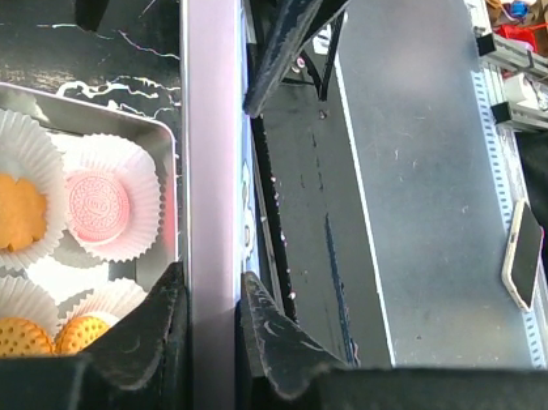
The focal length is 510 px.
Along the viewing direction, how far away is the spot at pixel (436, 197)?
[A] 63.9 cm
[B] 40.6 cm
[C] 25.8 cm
[A] 63.9 cm
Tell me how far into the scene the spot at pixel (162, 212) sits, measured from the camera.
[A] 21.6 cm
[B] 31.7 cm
[B] 31.7 cm
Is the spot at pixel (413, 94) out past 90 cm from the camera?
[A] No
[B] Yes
[A] No
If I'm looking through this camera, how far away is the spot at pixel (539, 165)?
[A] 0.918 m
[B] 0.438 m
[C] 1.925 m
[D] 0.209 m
[A] 0.918 m
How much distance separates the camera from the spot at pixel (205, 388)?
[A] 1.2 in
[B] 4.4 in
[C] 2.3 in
[B] 4.4 in
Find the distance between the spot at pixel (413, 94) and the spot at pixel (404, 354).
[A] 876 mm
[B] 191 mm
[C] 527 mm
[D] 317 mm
[D] 317 mm
